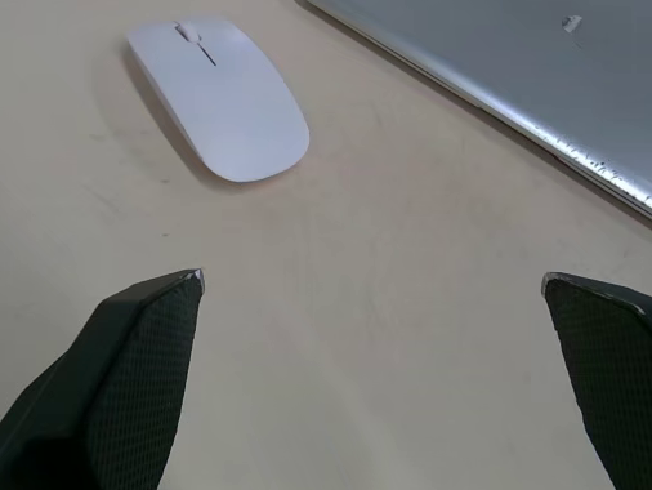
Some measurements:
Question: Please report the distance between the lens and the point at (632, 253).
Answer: Close to 23.7 cm.

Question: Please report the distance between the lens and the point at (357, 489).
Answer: Close to 15.6 cm.

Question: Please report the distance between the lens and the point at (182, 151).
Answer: Close to 22.1 cm.

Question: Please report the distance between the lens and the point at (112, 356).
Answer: Close to 6.5 cm.

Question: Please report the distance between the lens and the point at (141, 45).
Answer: Close to 24.0 cm.

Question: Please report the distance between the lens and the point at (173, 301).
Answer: Close to 8.5 cm.

